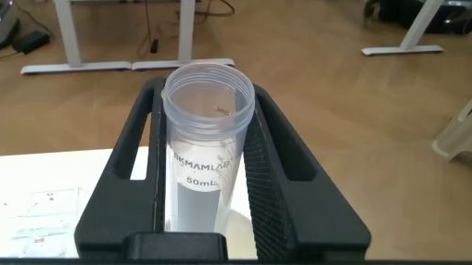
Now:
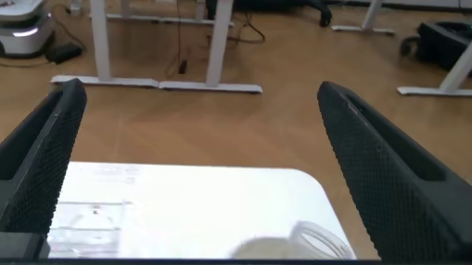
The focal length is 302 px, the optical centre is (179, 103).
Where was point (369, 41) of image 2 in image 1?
[335, 5]
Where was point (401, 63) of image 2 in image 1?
[366, 25]
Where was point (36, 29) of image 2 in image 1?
out of view
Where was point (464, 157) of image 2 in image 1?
[421, 110]
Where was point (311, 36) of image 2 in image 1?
[279, 4]
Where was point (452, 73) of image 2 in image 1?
[411, 31]
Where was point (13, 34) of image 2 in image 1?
out of view
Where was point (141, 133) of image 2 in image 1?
[117, 116]
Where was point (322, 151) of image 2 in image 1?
[293, 117]
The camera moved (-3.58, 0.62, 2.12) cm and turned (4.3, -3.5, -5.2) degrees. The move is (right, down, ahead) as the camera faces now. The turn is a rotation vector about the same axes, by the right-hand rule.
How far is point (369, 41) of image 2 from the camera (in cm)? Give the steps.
Same point in image 1: (335, 5)
Lens distortion: small
Corrected for the turn = (335, 5) rotated by (-4.3, 3.5, 5.2) degrees = (363, 42)
Shift in x = 363 − 369 = -6 px, too small to triangulate
Estimated depth ≈ 244.0 cm
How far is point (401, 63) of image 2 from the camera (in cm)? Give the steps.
Same point in image 1: (366, 25)
Lens distortion: small
Corrected for the turn = (366, 25) rotated by (-4.3, 3.5, 5.2) degrees = (395, 64)
Shift in x = 395 − 401 = -6 px, too small to triangulate
Estimated depth ≈ 217.4 cm
